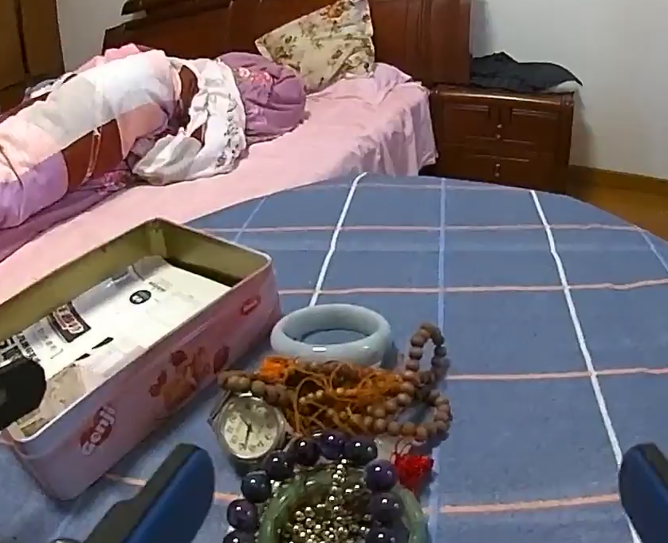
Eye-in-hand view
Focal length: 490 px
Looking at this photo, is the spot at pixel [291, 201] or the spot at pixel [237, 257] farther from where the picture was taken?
spot at pixel [291, 201]

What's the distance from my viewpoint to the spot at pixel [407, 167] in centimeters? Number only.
150.8

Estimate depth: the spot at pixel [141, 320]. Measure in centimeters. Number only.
34.4

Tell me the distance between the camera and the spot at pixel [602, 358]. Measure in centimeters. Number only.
25.9

